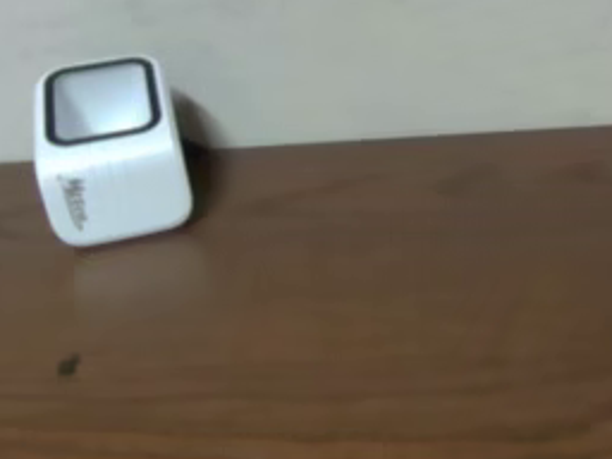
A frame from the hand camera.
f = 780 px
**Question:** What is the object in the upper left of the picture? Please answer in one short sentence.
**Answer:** It is a white, box-shaped object with rounded corners and a black-rimmed square on its top.

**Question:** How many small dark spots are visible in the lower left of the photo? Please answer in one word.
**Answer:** One

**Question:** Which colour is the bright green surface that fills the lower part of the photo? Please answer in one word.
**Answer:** Brown

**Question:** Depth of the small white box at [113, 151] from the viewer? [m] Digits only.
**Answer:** 0.504

